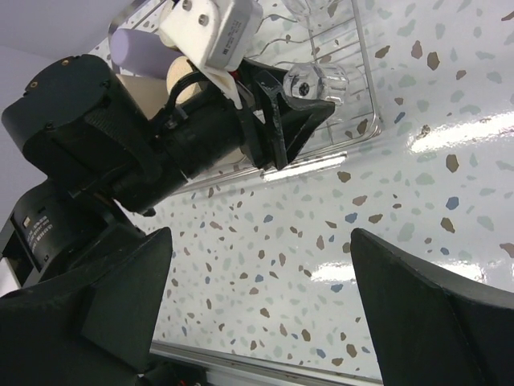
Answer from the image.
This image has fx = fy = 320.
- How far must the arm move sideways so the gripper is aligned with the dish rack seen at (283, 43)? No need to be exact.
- right 3 cm
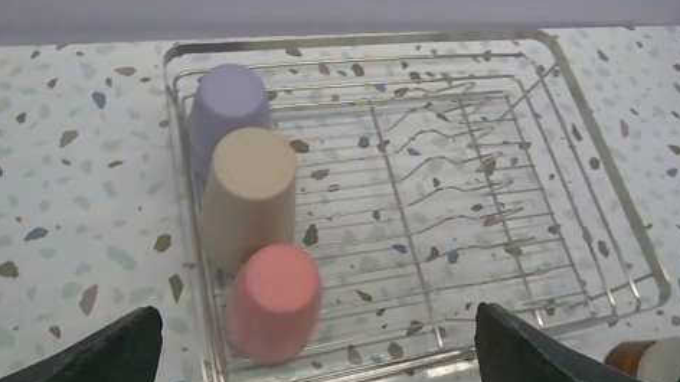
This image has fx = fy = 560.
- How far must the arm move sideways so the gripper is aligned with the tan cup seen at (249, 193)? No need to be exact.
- left 6 cm
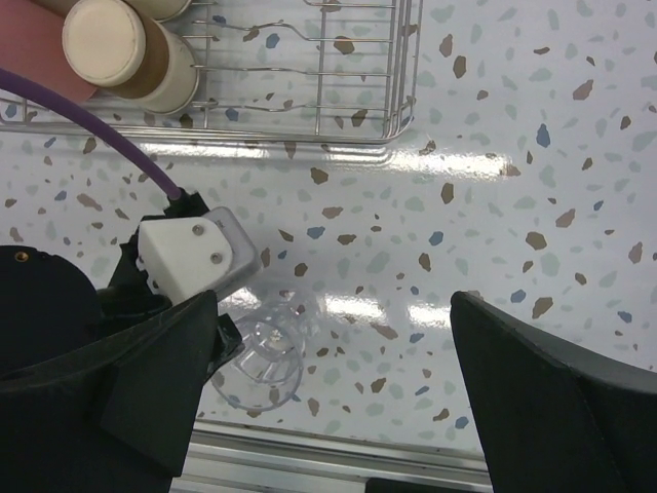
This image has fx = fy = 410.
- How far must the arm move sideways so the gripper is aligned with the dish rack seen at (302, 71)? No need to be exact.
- left 3 cm
